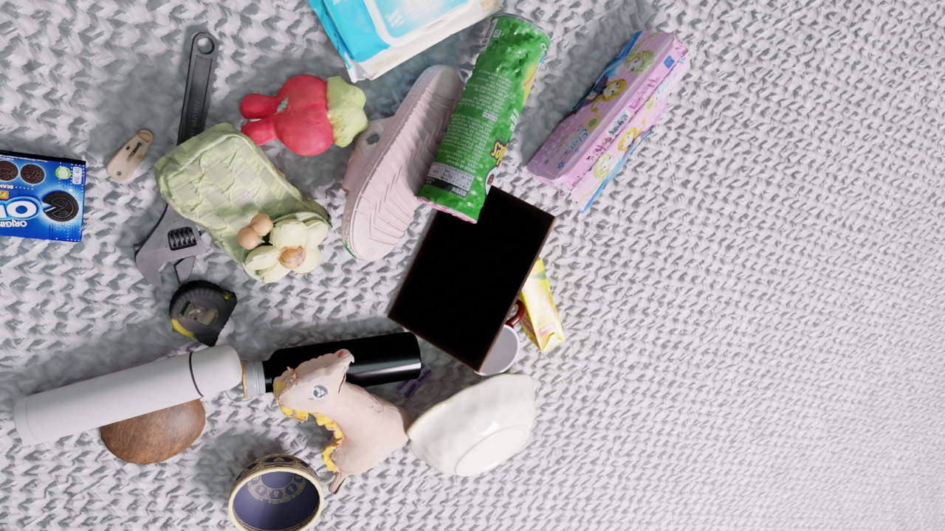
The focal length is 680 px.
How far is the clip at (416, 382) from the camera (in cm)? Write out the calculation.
Endpoints: (402, 394), (428, 368)
Actual size ≈ 5.0 cm
Size in the image = sqrt((428 - 402)^2 + (394 - 368)^2) = 37 px
Depth = focal length * actual size / size in the image = 680 * 5.0 / 37 = 91.9 cm
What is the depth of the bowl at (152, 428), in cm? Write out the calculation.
Endpoints: (104, 443), (205, 414)
Actual size ≈ 12.2 cm
Size in the image = sqrt((205 - 104)^2 + (443 - 414)^2) = 105 px
Depth = focal length * actual size / size in the image = 680 * 12.2 / 105 = 79.0 cm
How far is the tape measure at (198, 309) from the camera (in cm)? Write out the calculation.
Endpoints: (213, 283), (187, 337)
Actual size ≈ 6.7 cm
Size in the image = sqrt((213 - 187)^2 + (337 - 283)^2) = 60 px
Depth = focal length * actual size / size in the image = 680 * 6.7 / 60 = 75.9 cm
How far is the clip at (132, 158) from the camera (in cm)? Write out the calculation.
Endpoints: (150, 131), (111, 178)
Actual size ≈ 6.2 cm
Size in the image = sqrt((150 - 111)^2 + (178 - 131)^2) = 61 px
Depth = focal length * actual size / size in the image = 680 * 6.2 / 61 = 69.1 cm
